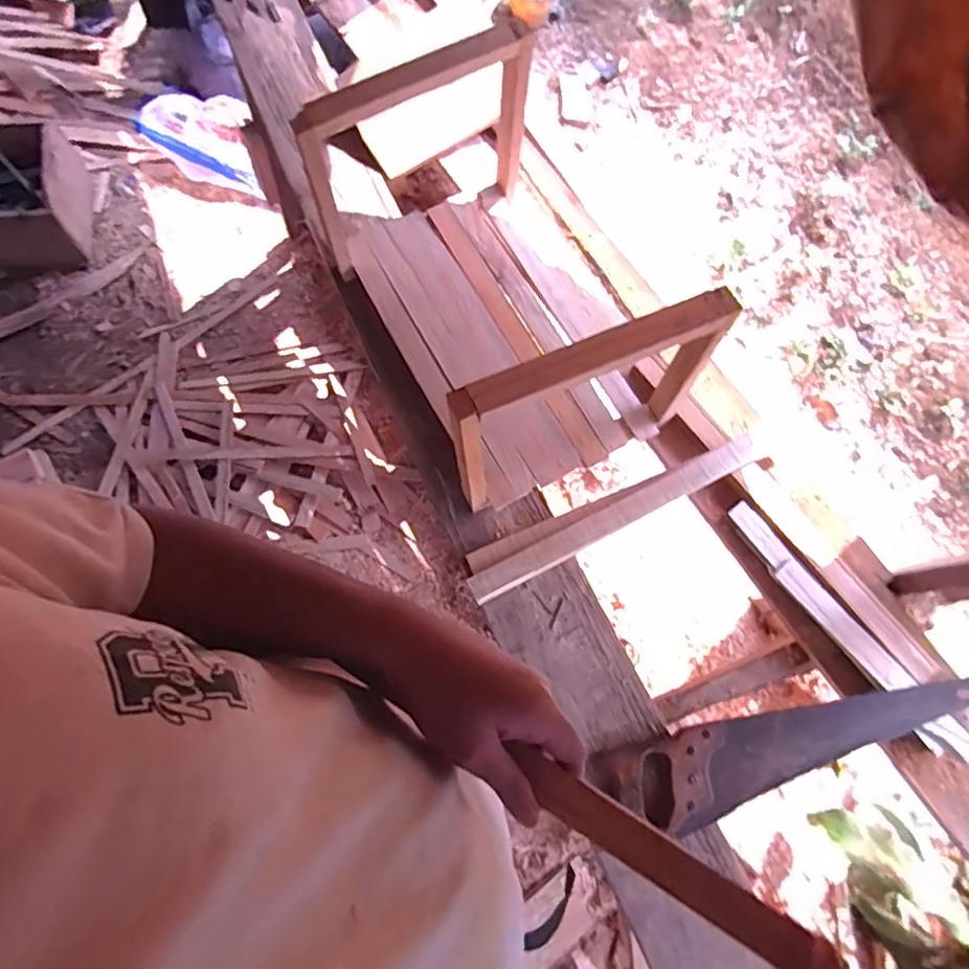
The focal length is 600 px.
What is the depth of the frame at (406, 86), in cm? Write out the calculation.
Endpoints: (298, 151), (534, 44)
Physical size ≈ 37.6 cm
Apparent size = sqrt((534 - 298)^2 + (151 - 44)^2) = 259 px
Depth = focal length * physical size / apparent size = 600 * 37.6 / 259 = 87.1 cm
